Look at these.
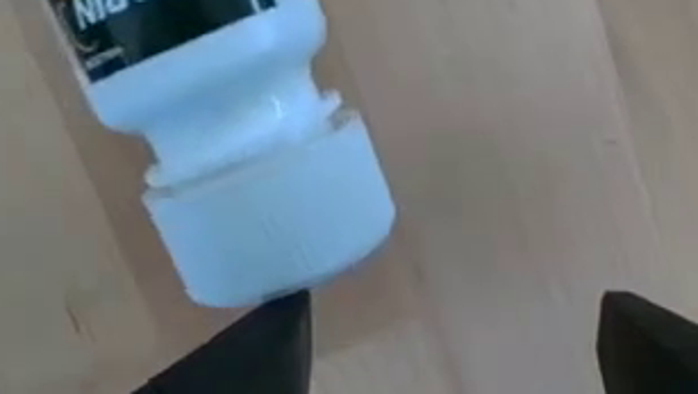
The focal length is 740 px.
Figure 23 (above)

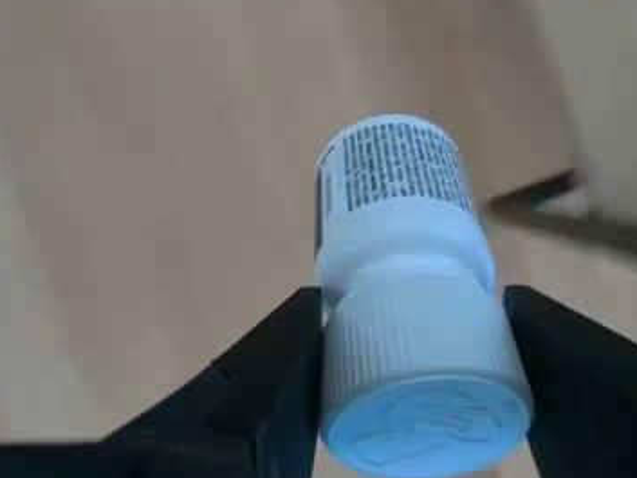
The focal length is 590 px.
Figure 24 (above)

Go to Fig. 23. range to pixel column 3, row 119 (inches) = 4.6
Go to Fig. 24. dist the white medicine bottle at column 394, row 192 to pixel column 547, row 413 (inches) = 1.7
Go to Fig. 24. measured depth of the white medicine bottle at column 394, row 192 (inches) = 4.1
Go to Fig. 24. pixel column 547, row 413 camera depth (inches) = 3.2
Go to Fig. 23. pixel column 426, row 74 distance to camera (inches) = 4.7
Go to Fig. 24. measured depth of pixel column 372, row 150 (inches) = 4.5
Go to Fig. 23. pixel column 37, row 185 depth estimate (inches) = 4.6
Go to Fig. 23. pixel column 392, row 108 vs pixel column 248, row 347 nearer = pixel column 248, row 347
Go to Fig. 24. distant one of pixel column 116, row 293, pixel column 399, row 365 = pixel column 116, row 293
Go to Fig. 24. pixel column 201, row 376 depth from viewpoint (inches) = 2.9
